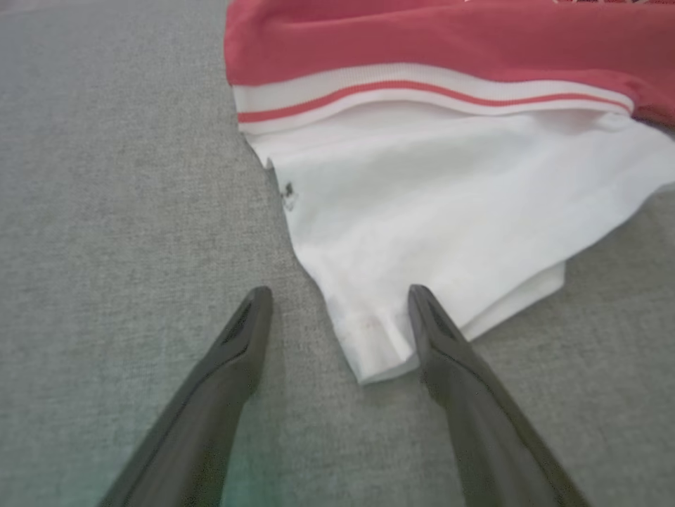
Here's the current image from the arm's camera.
How far does the spot at (x=316, y=439) lie from the point of view of this shot?
Answer: 8.3 cm.
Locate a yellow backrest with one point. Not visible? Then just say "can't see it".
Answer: can't see it
Depth estimate for the white sleeve at (x=451, y=212), please. Not visible? Then just say "can't see it".
Answer: Looks like 11.7 cm.
